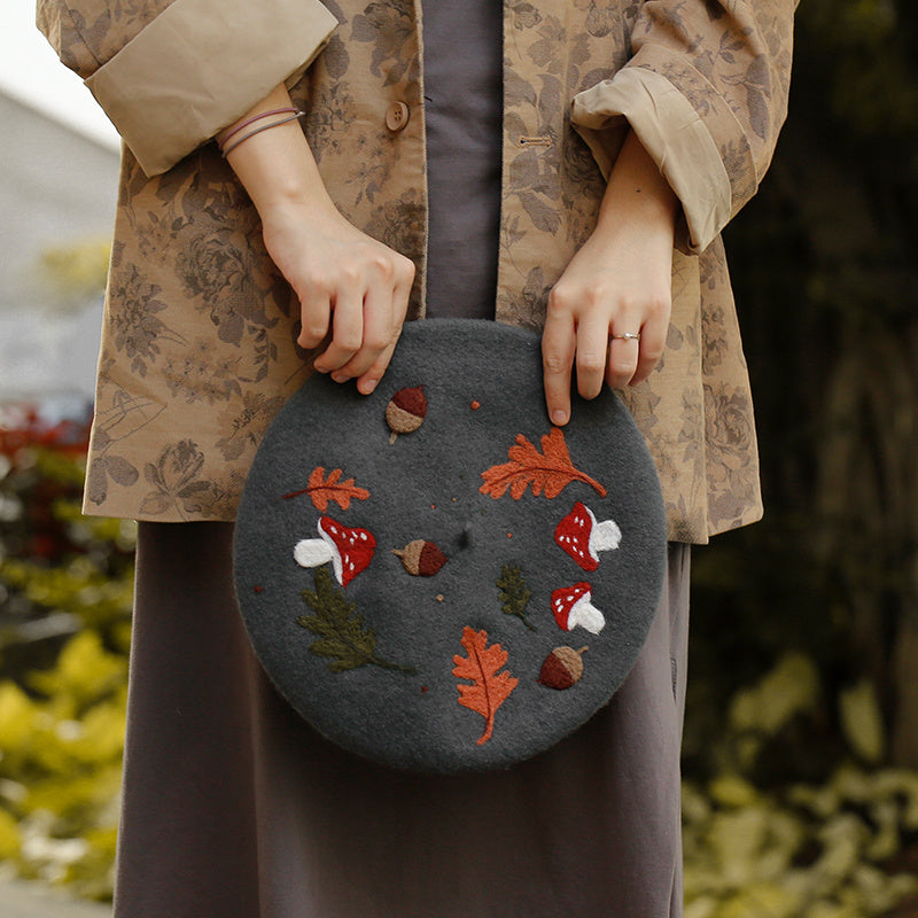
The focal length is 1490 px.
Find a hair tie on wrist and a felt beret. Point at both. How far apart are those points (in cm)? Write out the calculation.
Hair tie on wrist: at (258, 129), depth ≈ 91.5 cm
Felt beret: at (449, 553), depth ≈ 91.6 cm
Gap in the image plane ≈ 28.7 cm
Depth gap = 91.6 - 91.5 = 0.1 cm
Total distance = √(gap in the image plane² + depth gap²) = √(28.7² + 0.1²) = 28.7 cm
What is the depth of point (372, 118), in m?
0.948
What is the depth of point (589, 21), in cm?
97.2
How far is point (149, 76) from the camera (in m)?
0.906
